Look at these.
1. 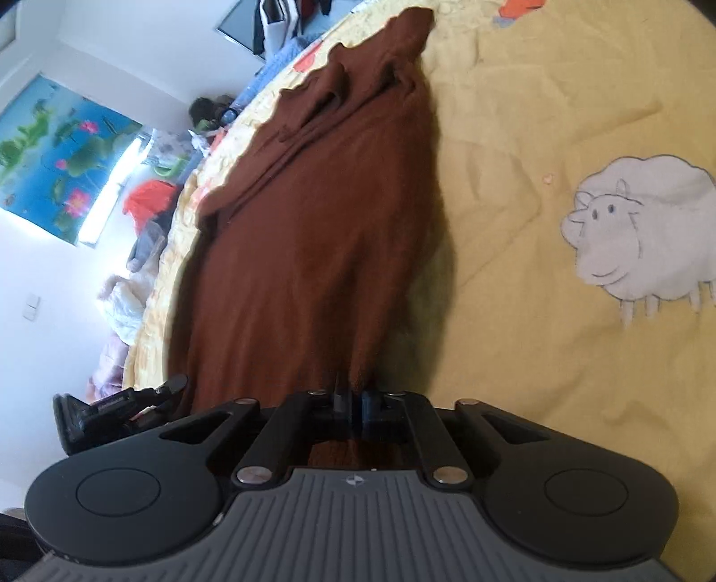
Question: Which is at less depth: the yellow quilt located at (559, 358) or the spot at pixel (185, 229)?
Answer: Going with the yellow quilt located at (559, 358).

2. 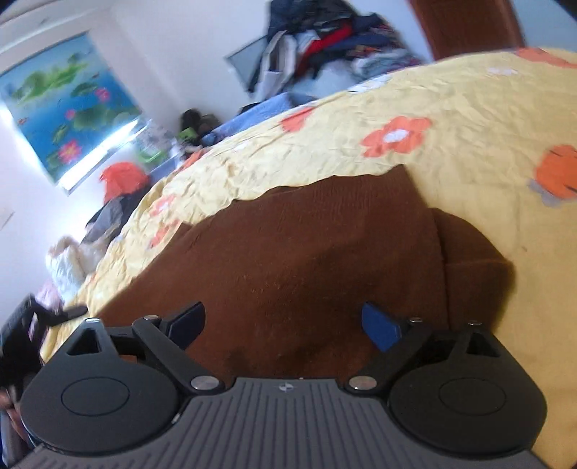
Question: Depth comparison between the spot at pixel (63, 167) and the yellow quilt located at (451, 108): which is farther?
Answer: The spot at pixel (63, 167), I'd say.

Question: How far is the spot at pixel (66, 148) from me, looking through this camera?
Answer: That's 66.0 inches.

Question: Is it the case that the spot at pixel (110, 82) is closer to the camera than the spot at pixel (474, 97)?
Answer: no

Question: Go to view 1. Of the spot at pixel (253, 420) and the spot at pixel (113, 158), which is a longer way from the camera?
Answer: Looks like the spot at pixel (113, 158).

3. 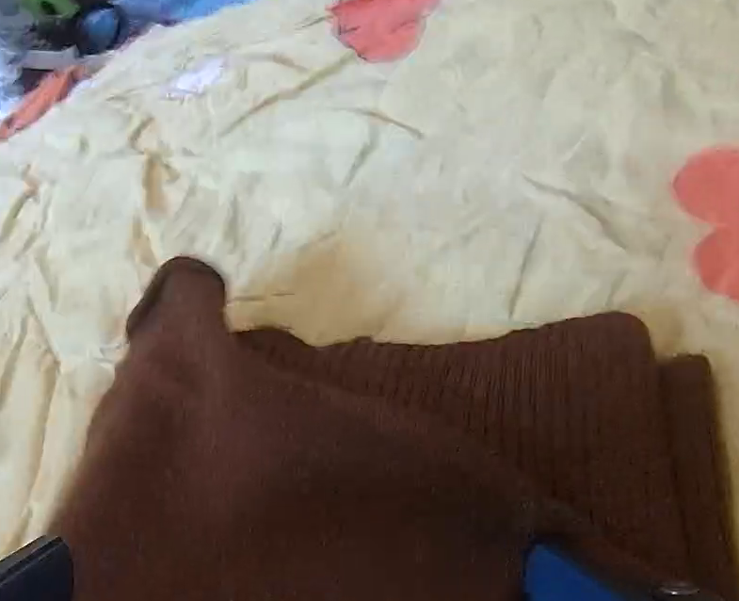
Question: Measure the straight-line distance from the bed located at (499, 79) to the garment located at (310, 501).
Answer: Approximately 8.9 inches.

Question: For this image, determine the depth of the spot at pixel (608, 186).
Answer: The camera is 9.3 inches from the spot at pixel (608, 186).

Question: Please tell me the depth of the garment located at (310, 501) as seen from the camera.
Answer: Somewhere near 6.8 inches.

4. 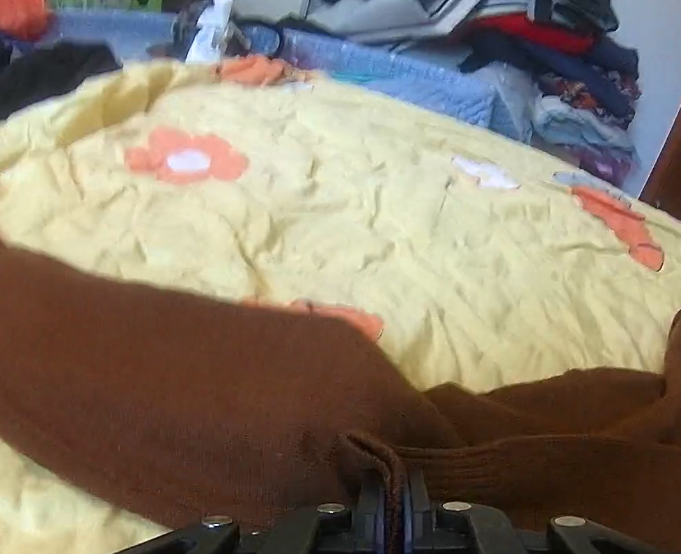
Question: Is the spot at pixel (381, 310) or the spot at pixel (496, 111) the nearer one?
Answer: It's the spot at pixel (381, 310).

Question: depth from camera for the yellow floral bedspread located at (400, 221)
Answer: Its depth is about 13.5 inches.

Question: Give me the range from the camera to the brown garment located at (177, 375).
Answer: It's 7.4 inches away.

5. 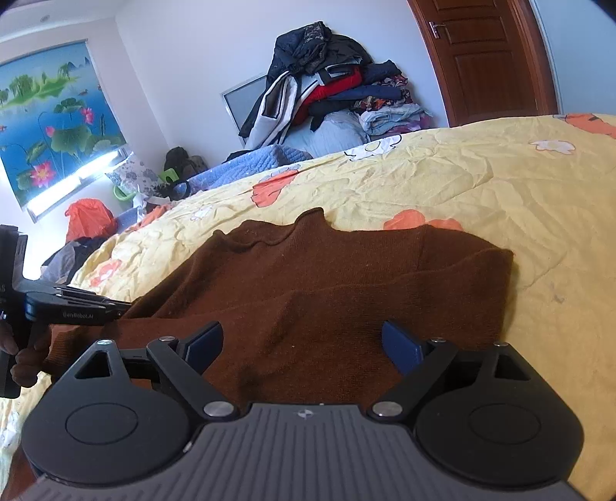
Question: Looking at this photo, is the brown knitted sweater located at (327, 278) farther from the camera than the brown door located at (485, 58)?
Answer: no

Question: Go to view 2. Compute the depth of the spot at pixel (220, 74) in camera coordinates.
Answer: The spot at pixel (220, 74) sits about 102.2 inches away.

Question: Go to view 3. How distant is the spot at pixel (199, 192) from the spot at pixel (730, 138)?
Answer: 10.1 inches

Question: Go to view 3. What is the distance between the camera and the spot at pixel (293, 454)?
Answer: It's roughly 7.2 inches from the lens.

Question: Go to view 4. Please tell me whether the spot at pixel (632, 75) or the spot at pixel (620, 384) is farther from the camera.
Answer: The farther one is the spot at pixel (632, 75).

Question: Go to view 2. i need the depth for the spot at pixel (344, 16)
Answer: Roughly 61.1 inches from the viewpoint.

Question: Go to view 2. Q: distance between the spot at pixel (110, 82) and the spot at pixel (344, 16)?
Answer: The distance is about 93.6 inches.

